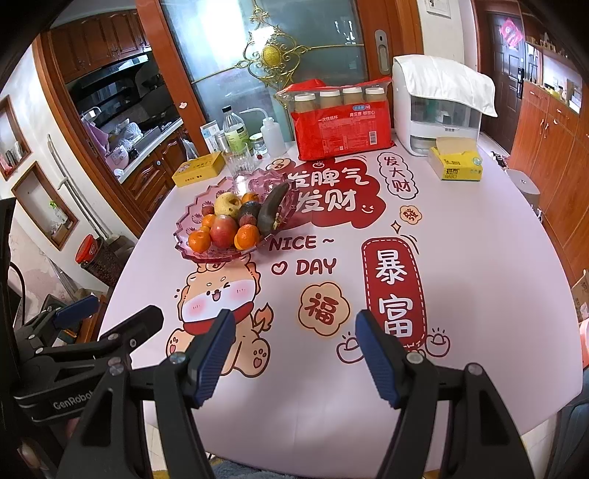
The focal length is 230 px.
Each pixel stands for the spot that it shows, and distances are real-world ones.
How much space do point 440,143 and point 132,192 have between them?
1.651 m

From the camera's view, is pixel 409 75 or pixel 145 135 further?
pixel 145 135

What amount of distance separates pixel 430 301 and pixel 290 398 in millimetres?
256

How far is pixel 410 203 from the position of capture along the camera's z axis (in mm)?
438

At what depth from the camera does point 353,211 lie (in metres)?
0.455

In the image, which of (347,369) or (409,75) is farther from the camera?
(409,75)

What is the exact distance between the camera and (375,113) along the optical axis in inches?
19.66

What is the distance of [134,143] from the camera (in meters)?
1.195

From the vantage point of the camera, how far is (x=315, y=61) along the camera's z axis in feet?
1.687

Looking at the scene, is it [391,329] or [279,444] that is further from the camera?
[391,329]

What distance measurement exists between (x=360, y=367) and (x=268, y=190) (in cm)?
40.8

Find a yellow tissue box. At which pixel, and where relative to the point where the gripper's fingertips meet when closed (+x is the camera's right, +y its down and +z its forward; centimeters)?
(457, 164), offset (40.0, -25.9, 29.0)

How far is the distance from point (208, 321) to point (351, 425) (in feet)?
0.944

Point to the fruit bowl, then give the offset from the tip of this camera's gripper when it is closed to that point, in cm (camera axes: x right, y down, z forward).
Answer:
(183, 224), offset (-25.0, -10.1, 32.9)

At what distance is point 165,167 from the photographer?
58.96 inches

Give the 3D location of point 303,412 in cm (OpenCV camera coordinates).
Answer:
(1.1, 21.5, 25.1)

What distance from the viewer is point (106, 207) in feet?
3.460

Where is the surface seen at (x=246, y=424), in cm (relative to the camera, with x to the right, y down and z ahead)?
(-6.9, 24.4, 25.0)

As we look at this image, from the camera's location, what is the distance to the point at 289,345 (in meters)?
0.316
